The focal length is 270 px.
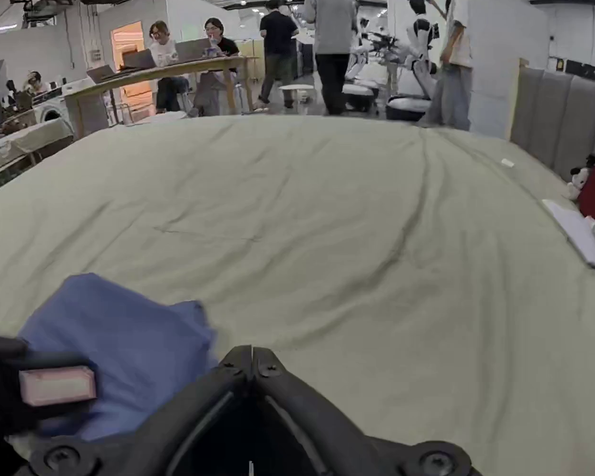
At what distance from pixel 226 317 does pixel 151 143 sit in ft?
2.465

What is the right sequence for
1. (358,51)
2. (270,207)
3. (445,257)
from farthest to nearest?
(358,51), (270,207), (445,257)

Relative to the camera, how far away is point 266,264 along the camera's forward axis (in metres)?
0.317

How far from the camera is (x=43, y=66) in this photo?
361.8cm

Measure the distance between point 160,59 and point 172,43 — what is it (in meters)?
0.485

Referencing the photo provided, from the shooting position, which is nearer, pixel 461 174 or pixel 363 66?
pixel 461 174

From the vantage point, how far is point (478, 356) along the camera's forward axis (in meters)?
0.214

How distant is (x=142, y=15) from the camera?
14.497 ft

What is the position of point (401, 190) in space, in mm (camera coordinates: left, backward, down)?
(-194, -477, -85)

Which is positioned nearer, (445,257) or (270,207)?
(445,257)

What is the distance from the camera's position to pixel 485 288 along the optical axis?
285mm

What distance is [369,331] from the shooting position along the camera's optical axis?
24.6cm

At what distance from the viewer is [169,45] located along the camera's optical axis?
2.109 m

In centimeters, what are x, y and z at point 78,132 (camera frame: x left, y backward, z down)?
(200.8, -181.8, -99.0)

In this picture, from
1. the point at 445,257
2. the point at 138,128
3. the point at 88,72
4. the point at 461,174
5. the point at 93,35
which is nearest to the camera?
the point at 445,257

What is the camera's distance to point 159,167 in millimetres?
574

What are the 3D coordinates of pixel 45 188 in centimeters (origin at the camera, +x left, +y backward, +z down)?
(69.1, -51.6, -13.6)

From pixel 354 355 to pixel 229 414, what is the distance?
0.175 metres

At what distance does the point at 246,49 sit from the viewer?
5944mm

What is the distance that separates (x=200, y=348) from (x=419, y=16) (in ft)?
10.593

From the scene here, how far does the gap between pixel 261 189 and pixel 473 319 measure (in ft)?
1.251

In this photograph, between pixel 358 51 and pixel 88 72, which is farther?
pixel 358 51

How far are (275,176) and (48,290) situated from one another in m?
0.437
